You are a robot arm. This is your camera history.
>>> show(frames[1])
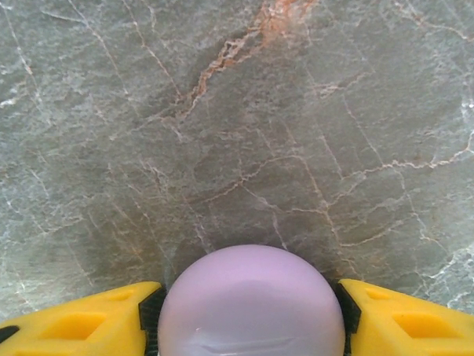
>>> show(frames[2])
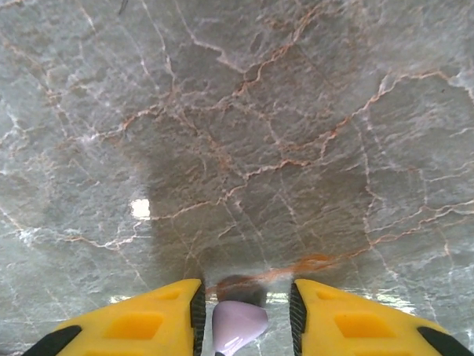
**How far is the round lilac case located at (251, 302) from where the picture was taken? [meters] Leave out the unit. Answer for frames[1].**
0.07

